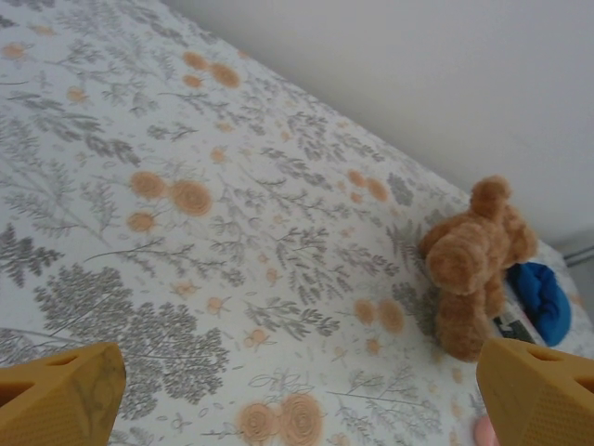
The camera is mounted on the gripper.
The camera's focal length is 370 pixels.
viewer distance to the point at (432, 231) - 514 millimetres
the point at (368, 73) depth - 578 millimetres
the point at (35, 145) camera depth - 289 millimetres
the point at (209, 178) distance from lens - 372 millimetres
